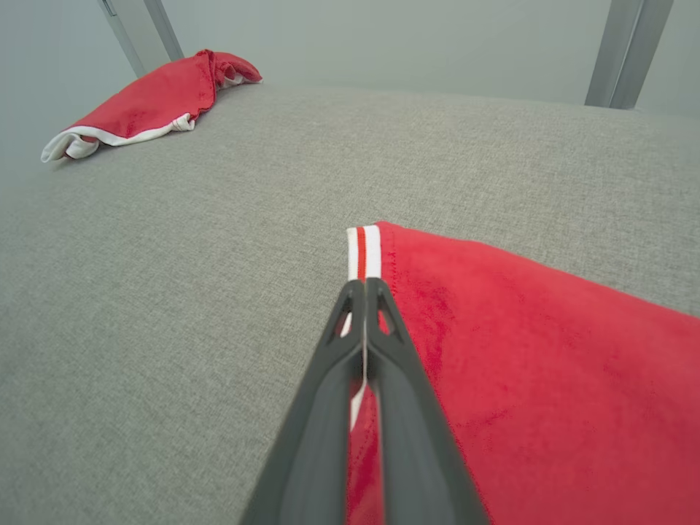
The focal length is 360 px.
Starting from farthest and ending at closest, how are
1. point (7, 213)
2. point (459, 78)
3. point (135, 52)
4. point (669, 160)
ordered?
point (135, 52) > point (459, 78) > point (7, 213) > point (669, 160)

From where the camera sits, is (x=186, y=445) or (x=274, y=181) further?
(x=274, y=181)

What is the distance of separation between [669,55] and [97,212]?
694 millimetres

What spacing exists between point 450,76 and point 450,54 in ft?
0.123

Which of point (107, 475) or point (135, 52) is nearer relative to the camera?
point (107, 475)

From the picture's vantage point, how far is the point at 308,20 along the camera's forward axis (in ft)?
2.182

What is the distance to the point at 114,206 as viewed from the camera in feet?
0.949

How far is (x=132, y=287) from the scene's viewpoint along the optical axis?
8.79 inches

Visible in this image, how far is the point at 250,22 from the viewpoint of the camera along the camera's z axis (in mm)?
719

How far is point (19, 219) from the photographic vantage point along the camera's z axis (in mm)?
311

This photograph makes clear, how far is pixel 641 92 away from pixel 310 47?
22.38 inches

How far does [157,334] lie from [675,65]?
2.215ft

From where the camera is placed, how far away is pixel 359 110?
33.9cm

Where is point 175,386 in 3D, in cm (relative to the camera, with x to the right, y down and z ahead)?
(-8.5, 6.1, 17.4)

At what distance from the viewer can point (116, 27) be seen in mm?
732

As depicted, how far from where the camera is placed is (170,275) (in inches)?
8.79

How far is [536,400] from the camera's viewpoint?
0.129 metres

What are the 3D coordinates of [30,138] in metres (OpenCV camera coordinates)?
(-0.606, -0.236, 0.657)

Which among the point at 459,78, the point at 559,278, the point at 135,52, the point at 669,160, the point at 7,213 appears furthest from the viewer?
the point at 135,52

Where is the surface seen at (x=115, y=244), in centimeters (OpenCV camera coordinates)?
(-16.9, -1.3, 25.6)

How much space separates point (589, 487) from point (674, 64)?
1.984ft

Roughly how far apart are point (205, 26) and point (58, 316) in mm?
790

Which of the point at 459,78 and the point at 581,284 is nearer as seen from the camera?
the point at 581,284
